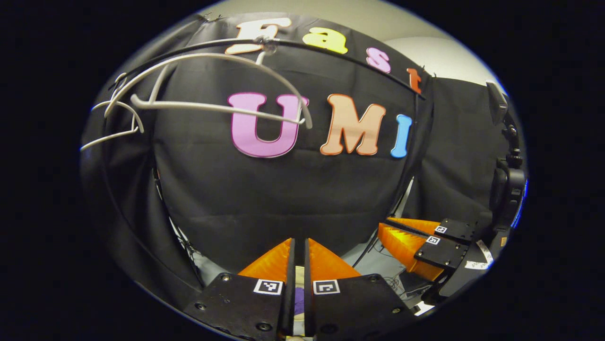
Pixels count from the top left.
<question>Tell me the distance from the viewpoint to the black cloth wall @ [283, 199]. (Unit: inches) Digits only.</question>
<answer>25.3</answer>
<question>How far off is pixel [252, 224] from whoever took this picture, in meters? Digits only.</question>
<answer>0.600</answer>
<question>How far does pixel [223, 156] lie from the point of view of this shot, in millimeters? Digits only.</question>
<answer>528</answer>
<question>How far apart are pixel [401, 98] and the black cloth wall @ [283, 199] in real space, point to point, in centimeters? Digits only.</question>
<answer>88.5</answer>
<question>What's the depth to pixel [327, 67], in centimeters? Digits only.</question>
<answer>48.6</answer>
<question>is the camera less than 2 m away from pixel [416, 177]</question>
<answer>yes</answer>
